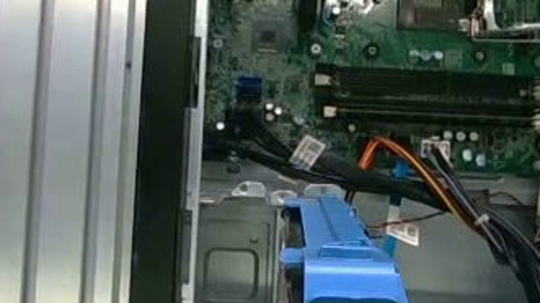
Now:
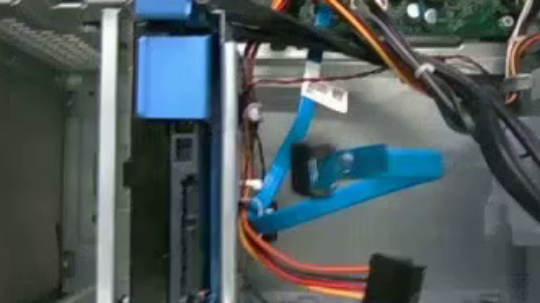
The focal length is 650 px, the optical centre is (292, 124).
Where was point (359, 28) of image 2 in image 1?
[431, 182]
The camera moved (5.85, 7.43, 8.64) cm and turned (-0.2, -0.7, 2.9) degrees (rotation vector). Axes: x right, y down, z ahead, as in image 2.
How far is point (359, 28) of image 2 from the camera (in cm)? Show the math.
In image 1: (431, 182)
Lens distortion: small
Without the rotation = (431, 182) rotated by (0.2, 0.7, -2.9) degrees = (442, 173)
Shift in y = 173 - 28 = 145 px
Pixels from centre = 173 - 124 = 49 px
Depth = (focal length * move down - pixels from centre * move ahead) / shift = (650 * 7.43 - 49 * 8.64) / 145 = (4829.5 - 423.36) / 145 = 4406.14 / 145 = 30.4 cm
